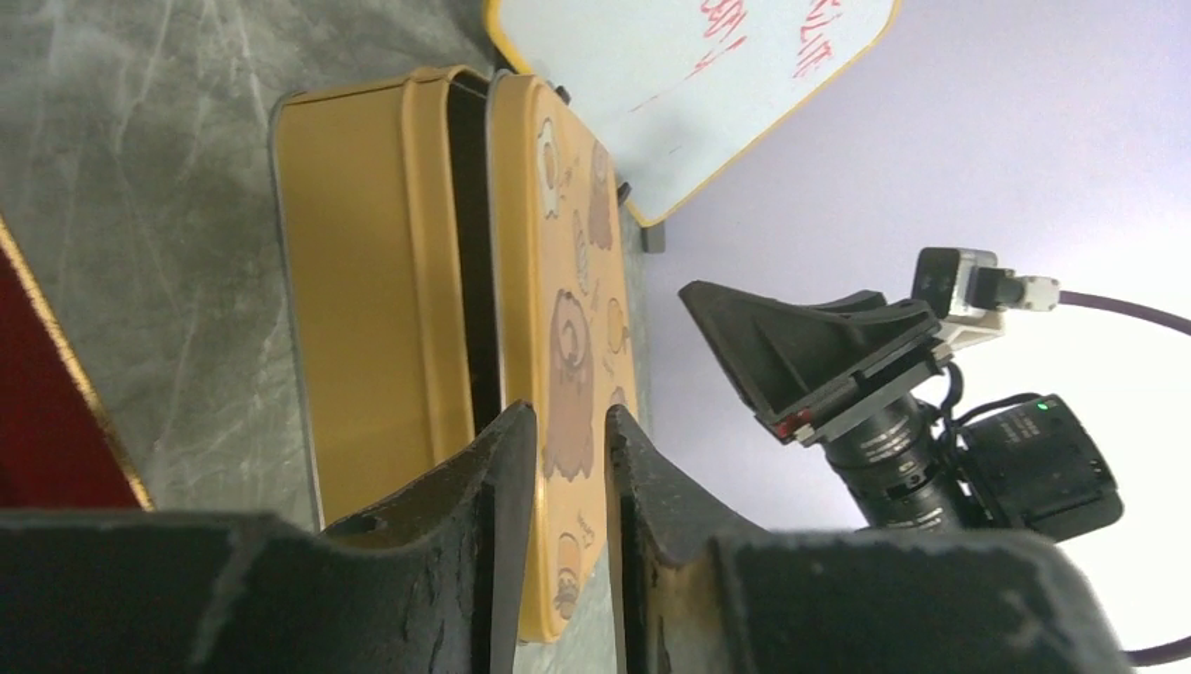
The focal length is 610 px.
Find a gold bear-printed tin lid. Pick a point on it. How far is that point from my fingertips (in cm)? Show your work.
Where the fingertips would meet: at (569, 412), depth ≈ 14.9 cm
Gold bear-printed tin lid: at (556, 218), depth ≈ 19.6 cm
Ahead = object depth − fingertip depth = 19.6 − 14.9 = 4.7 cm
Right of the fingertips ≈ -0.6 cm
Down from the fingertips ≈ -5.7 cm
Total distance = √(ahead² + right² + down²) = √(4.7² + (-0.6)² + (-5.7)²) = 7.4 cm
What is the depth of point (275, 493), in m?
0.177
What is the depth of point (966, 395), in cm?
64.6
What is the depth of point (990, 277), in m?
0.324
